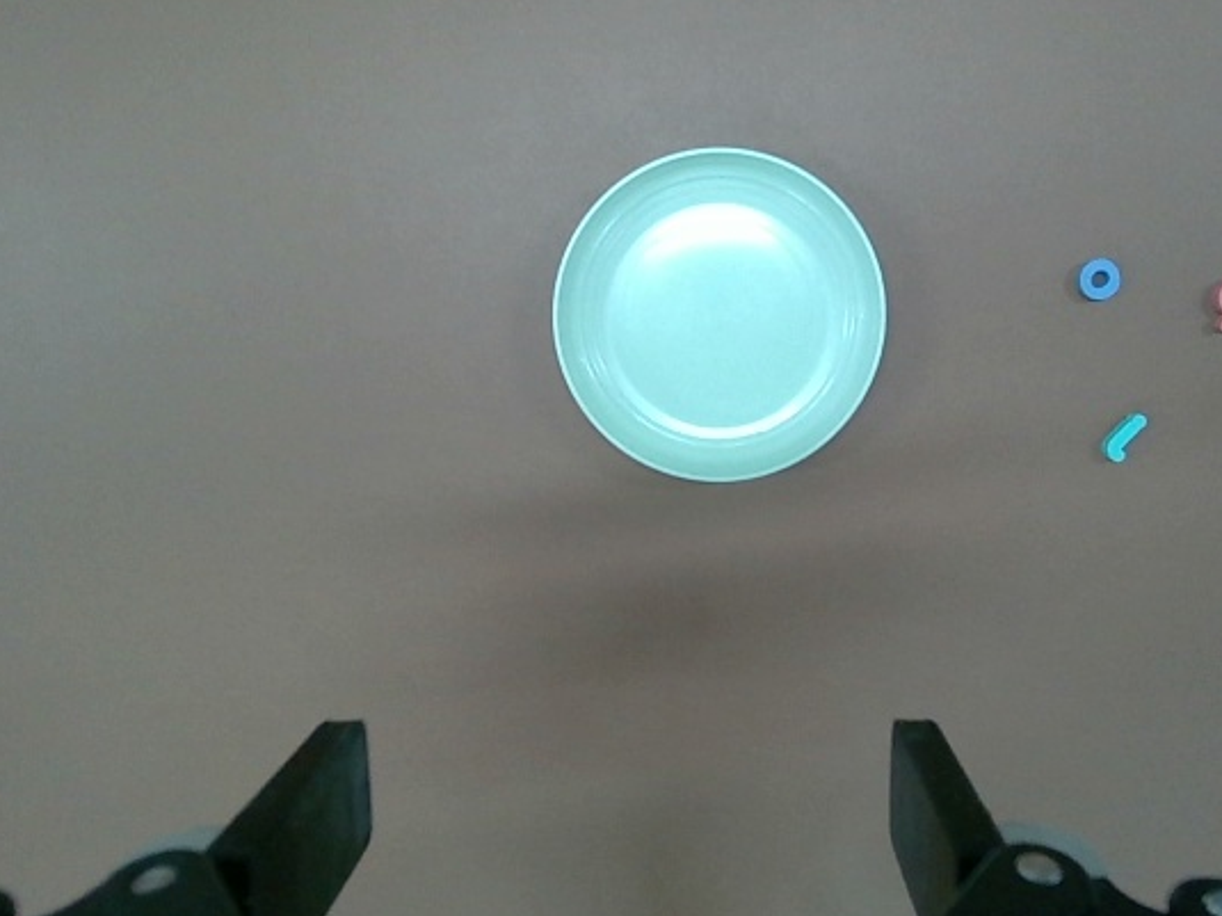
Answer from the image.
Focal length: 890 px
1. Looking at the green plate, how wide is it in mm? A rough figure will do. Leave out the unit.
197
